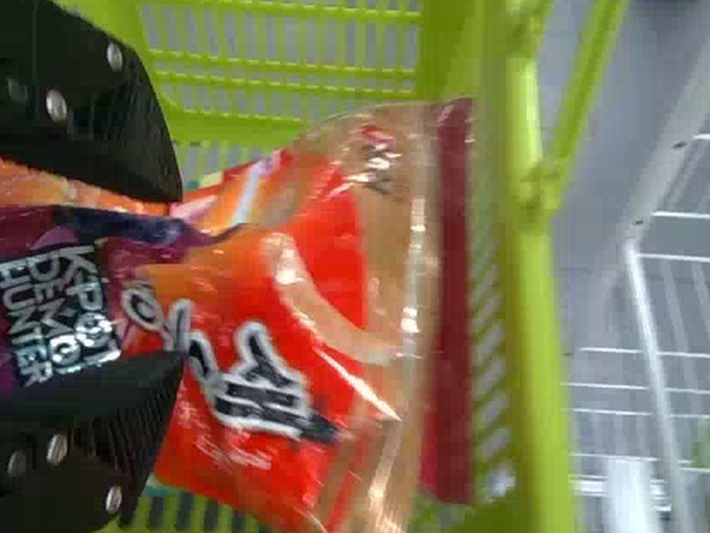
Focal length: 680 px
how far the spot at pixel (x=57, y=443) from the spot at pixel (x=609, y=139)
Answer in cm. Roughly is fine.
Roughly 168 cm.
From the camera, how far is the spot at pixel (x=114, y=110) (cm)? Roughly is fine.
Depth: 15 cm.
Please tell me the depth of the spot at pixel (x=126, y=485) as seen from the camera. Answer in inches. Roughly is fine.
The spot at pixel (x=126, y=485) sits about 6 in away.
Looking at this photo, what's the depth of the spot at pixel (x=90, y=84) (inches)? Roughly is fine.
I'd estimate 6 in.
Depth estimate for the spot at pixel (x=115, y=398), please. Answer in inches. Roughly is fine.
6 in from the camera.
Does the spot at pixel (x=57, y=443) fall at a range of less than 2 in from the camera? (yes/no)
no
